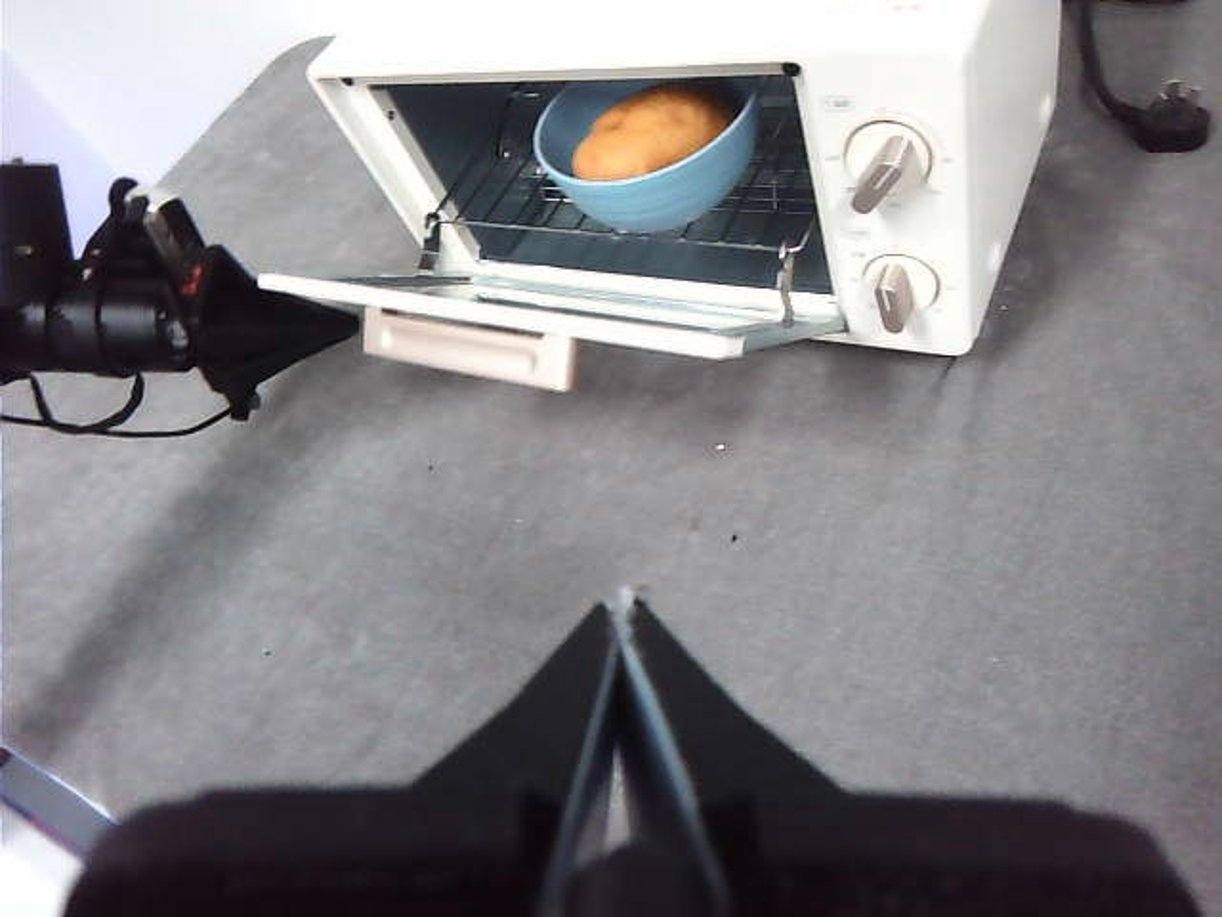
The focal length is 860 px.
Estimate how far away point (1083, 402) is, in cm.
44.7
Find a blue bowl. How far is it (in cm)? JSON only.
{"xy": [648, 170], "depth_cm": 43.4}
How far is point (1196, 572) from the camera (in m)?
0.383
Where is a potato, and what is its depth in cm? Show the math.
Position in the image: (650, 130)
Opposite edges: (571, 160), (723, 103)
Size in pixels = √((723 − 571)² + (160 − 103)²) = 162 px
Actual size ≈ 8.6 cm
Distance = focal length × actual size / size in pixels = 860 × 8.6 / 162 = 45.7 cm
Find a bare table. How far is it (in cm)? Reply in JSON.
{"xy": [917, 537], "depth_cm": 43.4}
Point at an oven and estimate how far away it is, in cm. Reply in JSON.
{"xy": [955, 172], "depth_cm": 36.4}
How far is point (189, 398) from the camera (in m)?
0.695
